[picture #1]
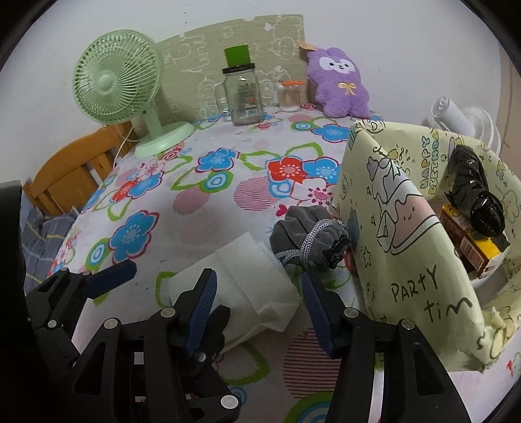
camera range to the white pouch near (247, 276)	13.3 cm
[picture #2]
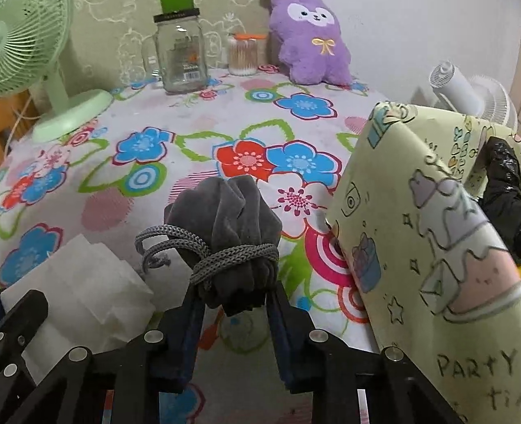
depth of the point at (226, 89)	36.6 cm
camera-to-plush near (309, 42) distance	35.0 cm
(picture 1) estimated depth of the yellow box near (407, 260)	6.7 cm
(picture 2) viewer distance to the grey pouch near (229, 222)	10.1 cm
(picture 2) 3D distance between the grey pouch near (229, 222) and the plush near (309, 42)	39.5 cm
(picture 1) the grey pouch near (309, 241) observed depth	13.8 cm
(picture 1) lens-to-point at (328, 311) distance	7.6 cm
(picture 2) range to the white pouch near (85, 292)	11.1 cm
